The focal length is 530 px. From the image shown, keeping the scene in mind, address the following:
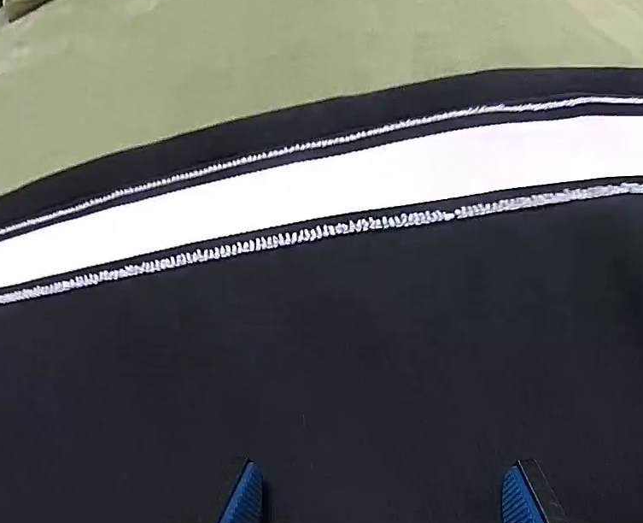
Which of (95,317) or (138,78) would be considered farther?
(138,78)

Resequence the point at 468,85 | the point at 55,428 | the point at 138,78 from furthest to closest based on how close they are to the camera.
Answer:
the point at 138,78 > the point at 468,85 > the point at 55,428

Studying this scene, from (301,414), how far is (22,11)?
830mm

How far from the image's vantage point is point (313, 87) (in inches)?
10.26

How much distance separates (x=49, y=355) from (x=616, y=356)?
0.566 feet

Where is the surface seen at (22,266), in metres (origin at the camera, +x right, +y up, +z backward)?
(-0.119, 0.002, -0.185)

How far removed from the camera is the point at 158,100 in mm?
288

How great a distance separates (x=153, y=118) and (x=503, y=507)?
255 millimetres

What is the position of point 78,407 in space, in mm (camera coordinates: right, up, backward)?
(-74, -41, -143)

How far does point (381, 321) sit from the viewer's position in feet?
0.461

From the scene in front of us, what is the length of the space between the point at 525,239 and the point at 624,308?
0.036 meters

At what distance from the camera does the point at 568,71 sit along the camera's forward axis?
18.7cm

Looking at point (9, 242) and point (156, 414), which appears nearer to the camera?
point (156, 414)

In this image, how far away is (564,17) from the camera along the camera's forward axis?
291 millimetres

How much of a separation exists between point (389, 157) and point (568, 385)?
0.321 feet

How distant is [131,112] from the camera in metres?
0.286

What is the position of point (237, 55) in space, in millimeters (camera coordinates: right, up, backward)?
(-54, 129, -308)

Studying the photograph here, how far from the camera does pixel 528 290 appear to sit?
0.138m

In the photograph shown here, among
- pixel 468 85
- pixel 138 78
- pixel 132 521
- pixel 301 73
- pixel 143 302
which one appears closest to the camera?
pixel 132 521

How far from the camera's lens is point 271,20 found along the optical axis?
1.118ft

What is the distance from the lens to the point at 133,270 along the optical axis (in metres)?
0.170

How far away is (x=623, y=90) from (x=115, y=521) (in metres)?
0.230
